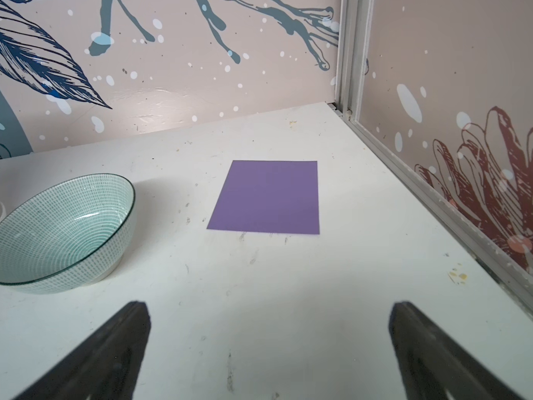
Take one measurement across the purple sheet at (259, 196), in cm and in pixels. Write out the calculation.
Actual size ≈ 11.7 cm
Endpoints: (219, 196), (317, 197)
Apparent size = √((317 - 219)² + (197 - 196)²) = 98 px
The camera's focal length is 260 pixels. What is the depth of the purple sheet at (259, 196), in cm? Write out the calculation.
Distance from the camera = focal length · actual size / apparent size = 260 · 11.7 / 98 = 31.0 cm
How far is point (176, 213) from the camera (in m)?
0.297
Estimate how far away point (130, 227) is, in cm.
22.2
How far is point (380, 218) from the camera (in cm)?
27.3
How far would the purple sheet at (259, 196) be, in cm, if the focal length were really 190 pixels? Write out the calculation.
Distance from the camera = focal length · actual size / apparent size = 190 · 11.7 / 98 = 22.7 cm
